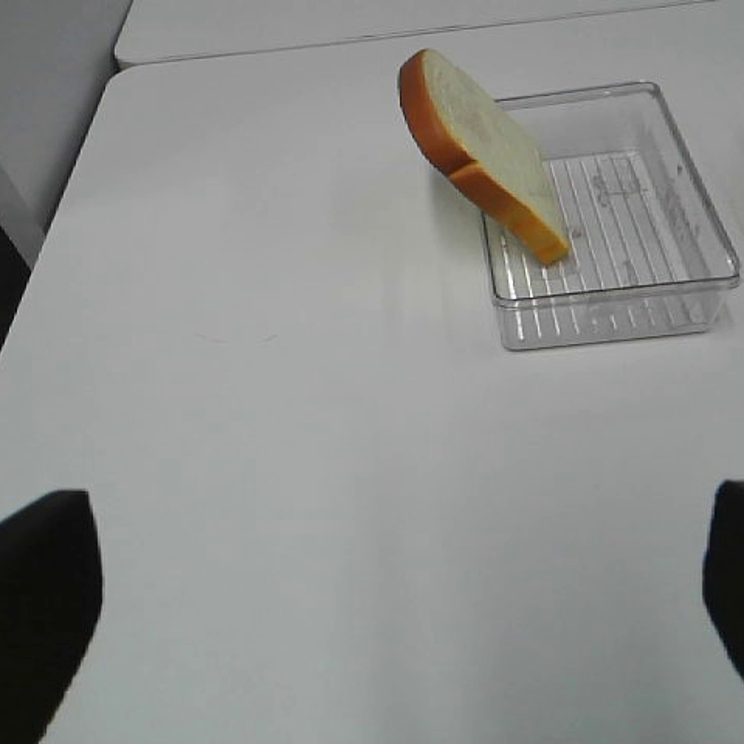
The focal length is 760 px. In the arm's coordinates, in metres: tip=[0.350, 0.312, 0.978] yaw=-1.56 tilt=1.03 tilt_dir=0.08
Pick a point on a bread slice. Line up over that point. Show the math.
Bread slice: pixel (464, 132)
Spot straight below the gripper: below the image
Error right in the image ≈ 0.021 m
Error up in the image ≈ 0.308 m
Image right, in the arm's axes = (cos(yaw), sin(yaw)) = (cos(-1.56), sin(-1.56)) = (0.011, -1.000)
Image up, in the arm's axes = (-sin(yaw), cos(yaw)) = (1.000, 0.011)
Move = error right × image right + error up × image up = 0.021 × (0.011, -1.000) + 0.308 × (1.000, 0.011) = (0.308, -0.018) m
New position = tip + move = (0.350, 0.312) + (0.308, -0.018) = (0.658, 0.294) m
Distance to move = √(0.308² + (-0.018)²) = 0.309 m
Lined up to begin with (within 0.02 m)? 0.309 ≥ 0.02, so no
